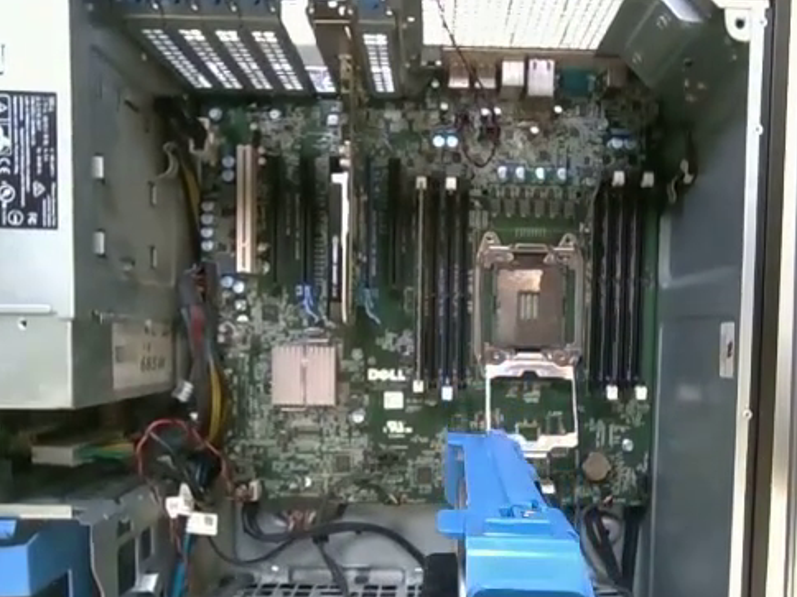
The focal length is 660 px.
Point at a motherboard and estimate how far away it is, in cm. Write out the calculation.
Location: (435, 263)
Endpoints: (219, 299), (653, 290)
Apparent span = sqrt((653 - 219)^2 + (299 - 290)^2) = 434 px
Real span: about 30.8 cm
Distance = focal length * real span / apparent span = 660 * 30.8 / 434 = 46.8 cm
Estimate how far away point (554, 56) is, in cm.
42.6
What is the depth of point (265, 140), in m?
0.456
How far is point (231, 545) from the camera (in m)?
0.482
